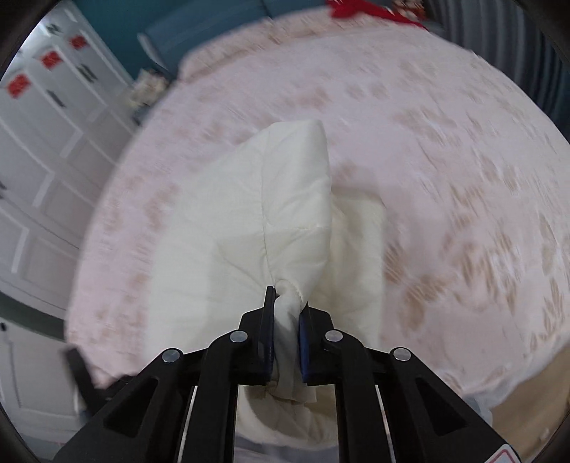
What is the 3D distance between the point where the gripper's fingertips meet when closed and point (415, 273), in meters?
0.184

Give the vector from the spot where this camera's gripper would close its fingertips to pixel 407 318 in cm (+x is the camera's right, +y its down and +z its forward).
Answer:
(13.5, 5.3, 8.2)

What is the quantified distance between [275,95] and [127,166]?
69.6cm

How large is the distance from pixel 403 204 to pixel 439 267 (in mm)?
103

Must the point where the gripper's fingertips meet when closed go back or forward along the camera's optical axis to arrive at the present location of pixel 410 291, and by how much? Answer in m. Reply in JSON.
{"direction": "forward", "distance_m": 0.094}

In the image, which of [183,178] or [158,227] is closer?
[158,227]

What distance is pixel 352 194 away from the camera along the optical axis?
311mm

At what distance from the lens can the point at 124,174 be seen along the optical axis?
70.5 centimetres

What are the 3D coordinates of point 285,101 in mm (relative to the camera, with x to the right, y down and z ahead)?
(-2, -369, 509)

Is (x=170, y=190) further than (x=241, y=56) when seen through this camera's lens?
No

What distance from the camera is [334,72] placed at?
528 mm

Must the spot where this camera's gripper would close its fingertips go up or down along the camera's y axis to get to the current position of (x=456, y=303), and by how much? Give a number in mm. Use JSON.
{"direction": "down", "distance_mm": 38}

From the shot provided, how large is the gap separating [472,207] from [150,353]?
0.573 m

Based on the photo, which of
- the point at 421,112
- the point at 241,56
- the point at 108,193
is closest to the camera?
the point at 421,112

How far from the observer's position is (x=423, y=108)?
0.353 metres

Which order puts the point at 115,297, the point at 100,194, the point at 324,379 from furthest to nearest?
1. the point at 100,194
2. the point at 115,297
3. the point at 324,379

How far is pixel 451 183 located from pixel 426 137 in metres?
0.117

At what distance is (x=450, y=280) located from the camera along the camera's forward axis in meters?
0.209

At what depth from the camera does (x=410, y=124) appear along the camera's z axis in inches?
13.45

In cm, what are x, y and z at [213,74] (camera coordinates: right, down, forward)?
(-41.8, -95.0, 96.0)

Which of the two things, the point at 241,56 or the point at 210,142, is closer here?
the point at 210,142

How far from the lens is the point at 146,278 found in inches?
15.18

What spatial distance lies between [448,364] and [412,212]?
204 millimetres

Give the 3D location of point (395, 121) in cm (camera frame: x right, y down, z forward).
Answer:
(21.5, -23.3, 35.6)

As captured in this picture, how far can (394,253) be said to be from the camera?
25.2 centimetres

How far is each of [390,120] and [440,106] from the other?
0.513 ft

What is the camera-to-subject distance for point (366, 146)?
1.139 ft
